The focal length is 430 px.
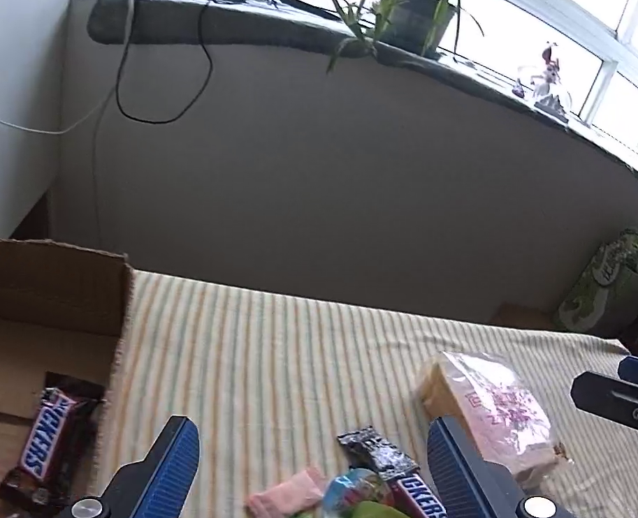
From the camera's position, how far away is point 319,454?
0.24m

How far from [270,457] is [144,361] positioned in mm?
104

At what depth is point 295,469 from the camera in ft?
0.76

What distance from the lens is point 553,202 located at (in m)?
0.78

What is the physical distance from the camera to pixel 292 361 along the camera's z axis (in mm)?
300

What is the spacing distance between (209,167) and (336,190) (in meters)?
0.21

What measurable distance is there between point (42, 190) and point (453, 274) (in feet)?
2.56

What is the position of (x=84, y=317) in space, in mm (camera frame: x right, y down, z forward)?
(-157, 35, 256)

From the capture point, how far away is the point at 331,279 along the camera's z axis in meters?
0.82

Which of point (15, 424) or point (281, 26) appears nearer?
point (15, 424)

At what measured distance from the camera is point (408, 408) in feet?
0.96

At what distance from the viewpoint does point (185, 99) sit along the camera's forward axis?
0.61 metres

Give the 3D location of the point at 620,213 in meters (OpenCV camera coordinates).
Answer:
(0.685, -0.125, 0.806)

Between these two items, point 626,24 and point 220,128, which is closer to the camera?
point 220,128

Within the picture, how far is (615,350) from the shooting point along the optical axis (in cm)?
44.2

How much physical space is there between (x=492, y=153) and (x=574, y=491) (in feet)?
1.94

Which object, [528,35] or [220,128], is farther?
[528,35]

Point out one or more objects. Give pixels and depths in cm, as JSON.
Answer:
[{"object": "pink packet", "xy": [287, 497], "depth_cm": 20.9}, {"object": "potted plant", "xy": [420, 15], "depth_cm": 58.7}, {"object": "cardboard box", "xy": [22, 274], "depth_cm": 23.6}]
